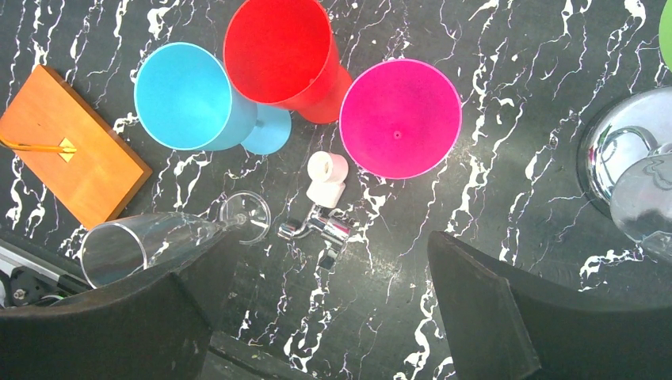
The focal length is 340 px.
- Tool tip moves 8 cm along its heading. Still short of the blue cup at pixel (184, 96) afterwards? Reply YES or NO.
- YES.
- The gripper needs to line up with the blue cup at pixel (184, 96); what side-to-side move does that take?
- Left by 0.133 m.
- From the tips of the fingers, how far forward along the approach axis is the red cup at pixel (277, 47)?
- 0.209 m.
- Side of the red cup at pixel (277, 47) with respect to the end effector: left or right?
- Left.
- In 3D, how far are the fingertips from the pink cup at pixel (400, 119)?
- 0.209 m.
